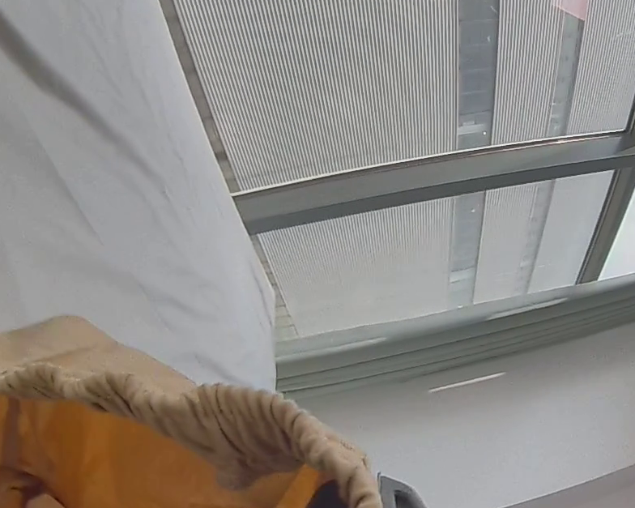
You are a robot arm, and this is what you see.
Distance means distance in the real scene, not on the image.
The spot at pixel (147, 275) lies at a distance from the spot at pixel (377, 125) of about 1.00 metres.
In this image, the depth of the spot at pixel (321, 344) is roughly 1.92 metres.
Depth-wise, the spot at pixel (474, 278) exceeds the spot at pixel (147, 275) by 1.16 metres.
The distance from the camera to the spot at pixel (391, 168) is 1.52 metres.
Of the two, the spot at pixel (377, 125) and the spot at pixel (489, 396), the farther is the spot at pixel (489, 396).
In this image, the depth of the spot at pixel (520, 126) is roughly 1.44 metres.
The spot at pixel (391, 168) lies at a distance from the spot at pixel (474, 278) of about 0.70 metres.
